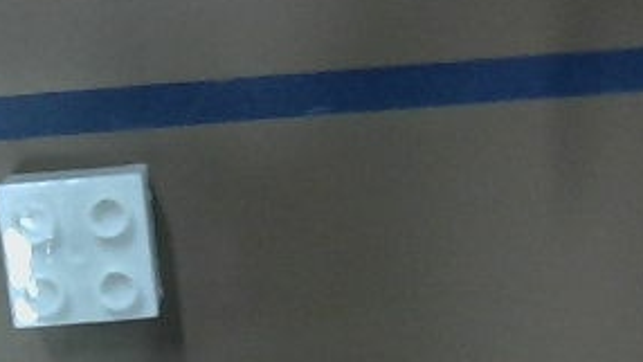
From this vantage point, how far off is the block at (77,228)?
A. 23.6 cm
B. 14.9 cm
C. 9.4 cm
A. 23.6 cm
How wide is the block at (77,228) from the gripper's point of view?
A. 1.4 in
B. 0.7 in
A. 1.4 in
